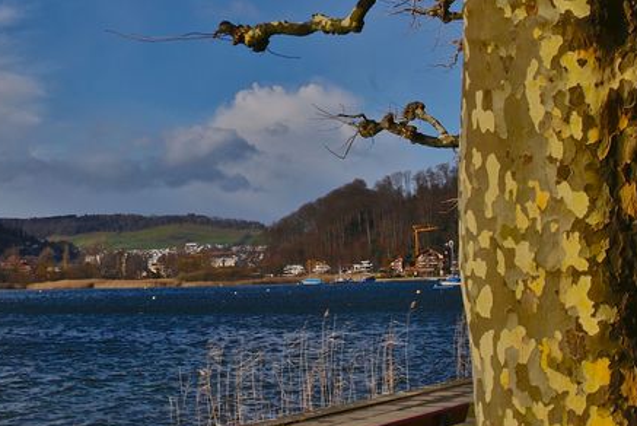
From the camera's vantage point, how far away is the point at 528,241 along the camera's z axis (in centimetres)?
252

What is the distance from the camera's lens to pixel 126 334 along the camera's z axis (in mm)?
56068

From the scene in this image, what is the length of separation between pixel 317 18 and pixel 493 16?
4663mm

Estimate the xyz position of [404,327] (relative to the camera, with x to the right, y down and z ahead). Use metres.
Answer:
(4.46, 5.98, 53.86)

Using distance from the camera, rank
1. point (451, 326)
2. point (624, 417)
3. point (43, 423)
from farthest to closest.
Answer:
point (451, 326) → point (43, 423) → point (624, 417)

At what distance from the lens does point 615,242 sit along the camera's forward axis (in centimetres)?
245

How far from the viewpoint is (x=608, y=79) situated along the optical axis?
2459 mm

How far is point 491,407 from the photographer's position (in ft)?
8.52

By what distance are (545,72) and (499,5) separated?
216 millimetres

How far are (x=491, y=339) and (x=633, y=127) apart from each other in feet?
2.07

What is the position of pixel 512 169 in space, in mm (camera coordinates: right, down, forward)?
(483, -111, 2546)

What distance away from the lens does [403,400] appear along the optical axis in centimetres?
1579

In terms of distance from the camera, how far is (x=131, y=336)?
178ft

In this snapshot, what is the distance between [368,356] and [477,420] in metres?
29.3

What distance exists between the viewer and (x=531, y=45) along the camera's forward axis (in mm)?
2502

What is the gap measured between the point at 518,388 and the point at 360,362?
27.5 meters

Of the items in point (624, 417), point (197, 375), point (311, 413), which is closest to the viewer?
point (624, 417)

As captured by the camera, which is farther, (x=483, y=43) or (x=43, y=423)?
(x=43, y=423)

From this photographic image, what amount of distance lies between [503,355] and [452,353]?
3174 centimetres

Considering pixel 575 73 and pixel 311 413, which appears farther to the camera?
pixel 311 413

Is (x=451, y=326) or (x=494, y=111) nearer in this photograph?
(x=494, y=111)

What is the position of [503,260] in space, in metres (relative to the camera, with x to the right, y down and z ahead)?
(0.46, 0.12, 2.56)

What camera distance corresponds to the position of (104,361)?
3648cm
